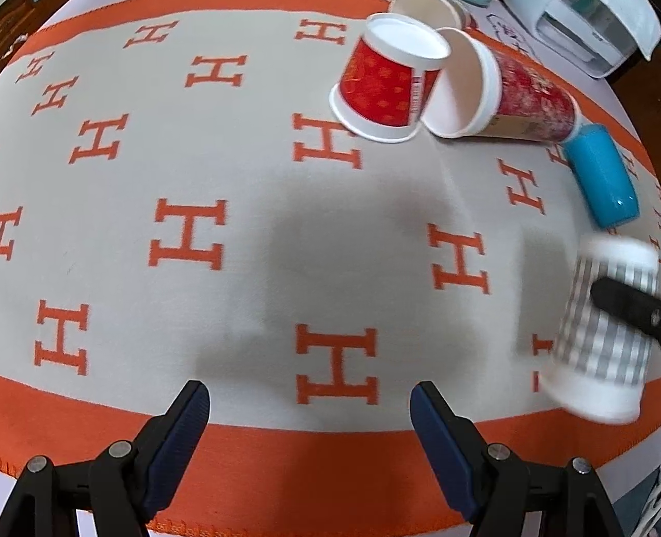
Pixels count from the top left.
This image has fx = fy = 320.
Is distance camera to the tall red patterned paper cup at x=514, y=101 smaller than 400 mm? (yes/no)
Yes.
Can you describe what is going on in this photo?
Several cups and a blue cylindrical object sit near the top and right of a pale cloth with orange markings and an orange border. Two dark gripper fingers reach in from the bottom with nothing between them. At the right edge, another dark tool is next to one of the cups.
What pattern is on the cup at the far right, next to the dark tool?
Grey and white checks
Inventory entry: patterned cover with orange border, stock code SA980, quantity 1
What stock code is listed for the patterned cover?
The stock code listed for the patterned cover is SA980.
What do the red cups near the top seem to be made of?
Paper
